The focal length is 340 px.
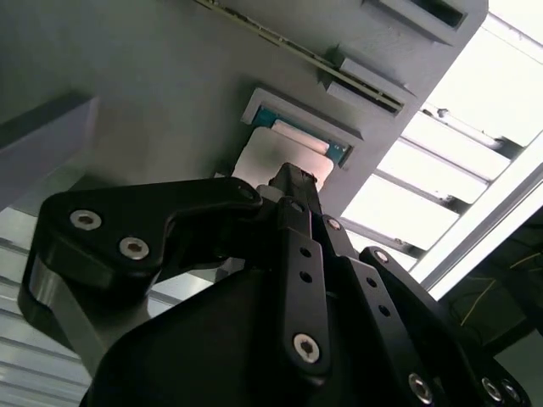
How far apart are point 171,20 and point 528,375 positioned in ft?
6.189

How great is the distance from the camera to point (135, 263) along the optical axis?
0.068m

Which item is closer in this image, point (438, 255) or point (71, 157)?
point (71, 157)

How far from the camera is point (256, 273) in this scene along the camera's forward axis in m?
0.088

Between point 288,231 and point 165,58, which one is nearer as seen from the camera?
point 288,231

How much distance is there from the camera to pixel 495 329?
148.3 cm

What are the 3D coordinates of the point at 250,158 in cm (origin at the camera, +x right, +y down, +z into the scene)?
(-0.9, -2.1, 16.2)

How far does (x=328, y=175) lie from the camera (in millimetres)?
179

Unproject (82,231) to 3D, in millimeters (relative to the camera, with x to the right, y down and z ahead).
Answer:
(-39, 6, 69)

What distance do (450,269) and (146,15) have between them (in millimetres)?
229

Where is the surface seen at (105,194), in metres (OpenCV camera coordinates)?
(-0.040, -0.002, 0.081)

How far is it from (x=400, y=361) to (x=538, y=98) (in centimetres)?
16.4

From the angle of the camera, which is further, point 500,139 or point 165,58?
point 500,139

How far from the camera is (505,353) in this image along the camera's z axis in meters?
1.524

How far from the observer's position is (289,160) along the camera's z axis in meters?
0.162

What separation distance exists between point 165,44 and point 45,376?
1.086 feet

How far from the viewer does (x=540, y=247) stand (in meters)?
1.191

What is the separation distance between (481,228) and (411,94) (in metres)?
0.116

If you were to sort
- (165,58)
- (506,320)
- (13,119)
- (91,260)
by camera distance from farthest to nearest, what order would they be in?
(506,320) > (165,58) > (13,119) > (91,260)

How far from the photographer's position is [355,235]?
211mm

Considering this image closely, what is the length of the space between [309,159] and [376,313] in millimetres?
94

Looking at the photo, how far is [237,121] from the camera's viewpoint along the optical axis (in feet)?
0.551

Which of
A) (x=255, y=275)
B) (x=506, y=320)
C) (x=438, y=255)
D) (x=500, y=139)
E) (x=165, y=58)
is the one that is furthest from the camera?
(x=506, y=320)
